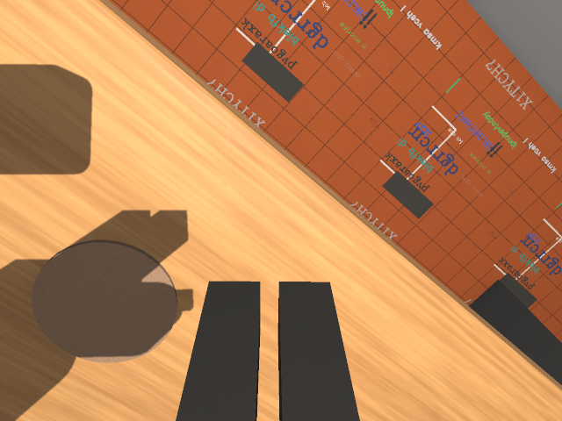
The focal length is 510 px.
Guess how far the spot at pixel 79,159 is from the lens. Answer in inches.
12.8 inches
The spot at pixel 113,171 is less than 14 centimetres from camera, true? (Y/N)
N
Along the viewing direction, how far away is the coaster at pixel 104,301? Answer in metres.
0.359 metres
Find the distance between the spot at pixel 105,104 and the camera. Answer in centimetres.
31.3 centimetres
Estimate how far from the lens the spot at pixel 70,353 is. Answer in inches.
14.7 inches
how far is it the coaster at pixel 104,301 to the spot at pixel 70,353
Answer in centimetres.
5.2 centimetres
